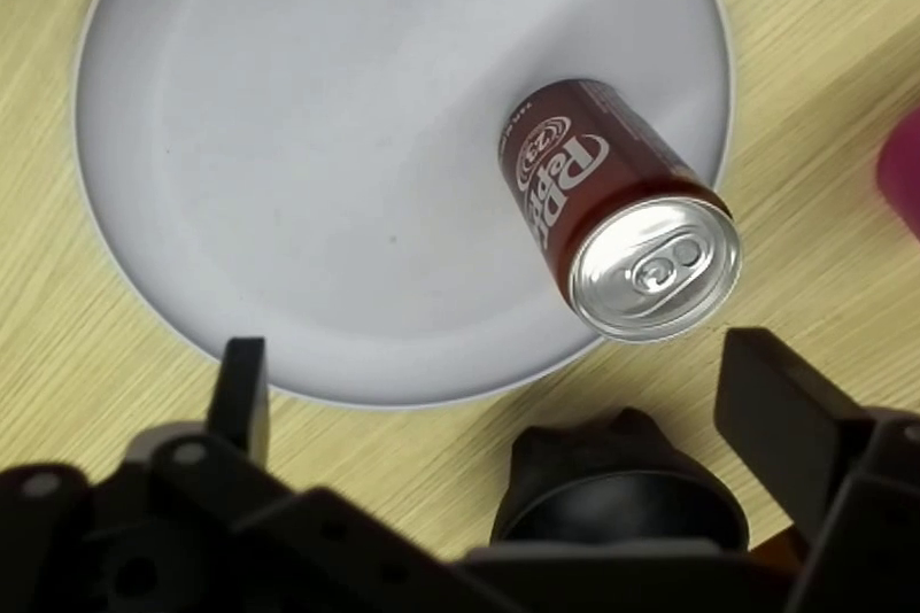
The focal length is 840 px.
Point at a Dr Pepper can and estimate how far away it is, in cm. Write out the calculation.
Position in the image: (632, 227)
Opposite edges: (552, 270), (673, 153)
Apparent size = √((673 - 552)² + (270 - 153)²) = 168 px
Actual size ≈ 5.3 cm
Distance = focal length · actual size / apparent size = 840 · 5.3 / 168 = 26.5 cm
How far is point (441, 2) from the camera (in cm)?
32.2
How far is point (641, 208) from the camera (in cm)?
24.9
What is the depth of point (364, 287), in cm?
39.1
